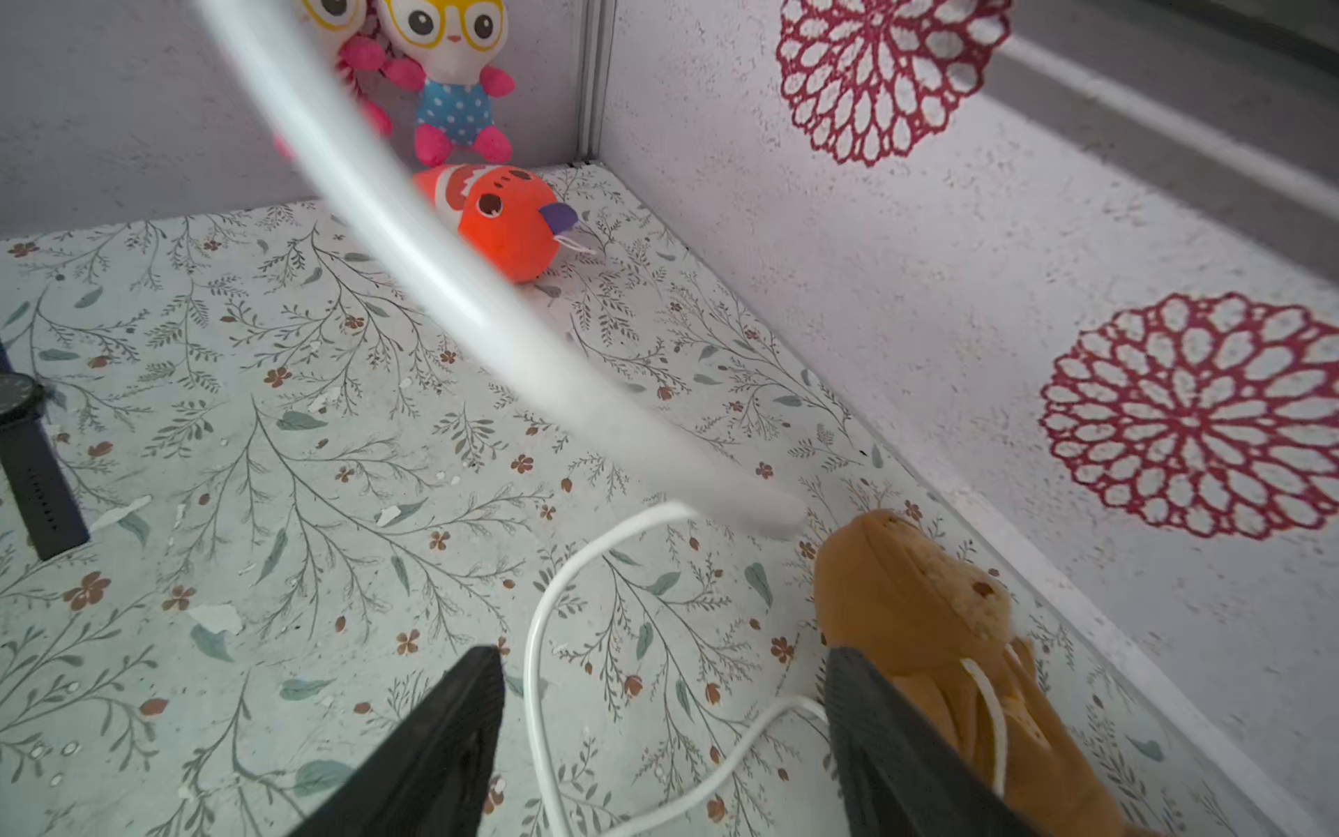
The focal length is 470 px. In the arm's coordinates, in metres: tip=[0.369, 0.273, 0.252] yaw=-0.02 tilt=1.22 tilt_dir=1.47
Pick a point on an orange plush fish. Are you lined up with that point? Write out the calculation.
Orange plush fish: at (504, 210)
Going straight down, the gripper lands at: (575, 803)
Gap right in the image: about -0.127 m
Gap up in the image: about 0.389 m
Image right, in the arm's axes = (cos(yaw), sin(yaw)) = (cos(-0.02), sin(-0.02)) = (1.000, -0.020)
Image up, in the arm's axes = (-sin(yaw), cos(yaw)) = (0.020, 1.000)
Move = gap right * image right + gap up * image up = -0.127 * (1.000, -0.020) + 0.389 * (0.020, 1.000) = (-0.119, 0.392) m
Target = tip + move = (0.369, 0.273) + (-0.119, 0.392) = (0.250, 0.665) m
Distance to move = sqrt((-0.119)^2 + 0.392^2) = 0.410 m
Lined up (within 0.02 m)? 0.410 >= 0.02, so no
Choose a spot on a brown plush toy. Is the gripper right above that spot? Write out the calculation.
Brown plush toy: at (904, 602)
Going straight down, the gripper lands at: (575, 803)
Gap right in the image: about 0.178 m
Gap up in the image: about 0.087 m
Image right, in the arm's axes = (cos(yaw), sin(yaw)) = (cos(-0.02), sin(-0.02)) = (1.000, -0.020)
Image up, in the arm's axes = (-sin(yaw), cos(yaw)) = (0.020, 1.000)
Move = gap right * image right + gap up * image up = 0.178 * (1.000, -0.020) + 0.087 * (0.020, 1.000) = (0.180, 0.083) m
Target = tip + move = (0.369, 0.273) + (0.180, 0.083) = (0.549, 0.356) m
Distance to move = sqrt(0.180^2 + 0.083^2) = 0.198 m
Lined up (within 0.02 m)? 0.198 >= 0.02, so no
